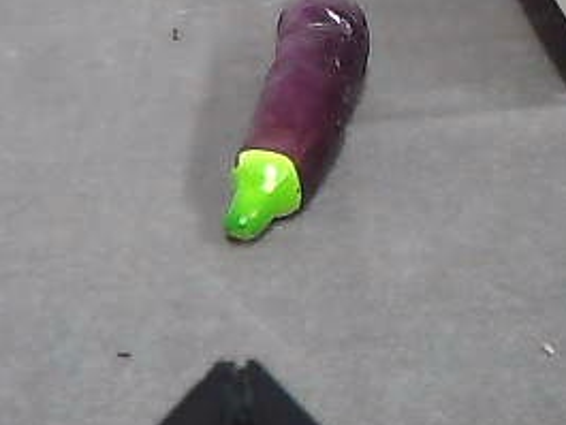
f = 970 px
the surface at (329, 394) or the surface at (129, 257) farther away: The surface at (129, 257).
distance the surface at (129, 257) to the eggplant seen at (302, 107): 9.1 cm.
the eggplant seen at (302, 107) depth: 38.2 cm.
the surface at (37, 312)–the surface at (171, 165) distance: 10.1 cm.
